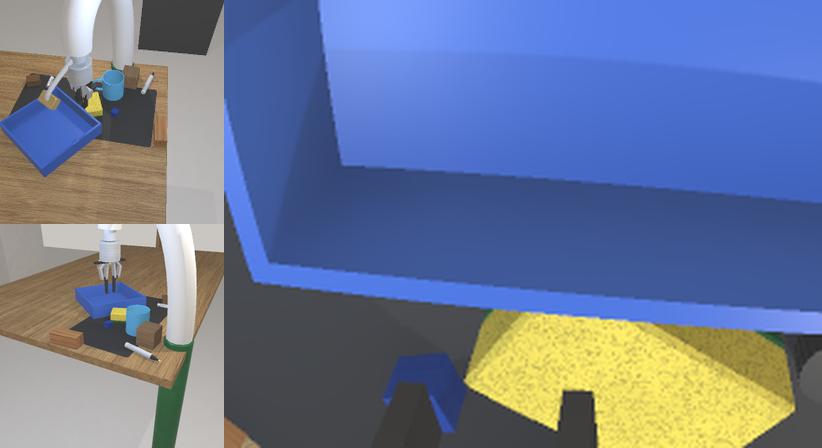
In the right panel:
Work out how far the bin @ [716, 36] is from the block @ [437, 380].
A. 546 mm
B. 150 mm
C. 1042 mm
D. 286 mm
B. 150 mm

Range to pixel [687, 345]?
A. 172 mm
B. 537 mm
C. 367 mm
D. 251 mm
A. 172 mm

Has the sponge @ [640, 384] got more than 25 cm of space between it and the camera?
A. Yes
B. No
B. No

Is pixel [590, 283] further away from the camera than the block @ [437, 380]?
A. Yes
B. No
B. No

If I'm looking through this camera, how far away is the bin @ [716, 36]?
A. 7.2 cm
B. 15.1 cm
B. 15.1 cm

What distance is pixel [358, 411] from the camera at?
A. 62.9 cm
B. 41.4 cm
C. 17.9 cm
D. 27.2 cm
D. 27.2 cm

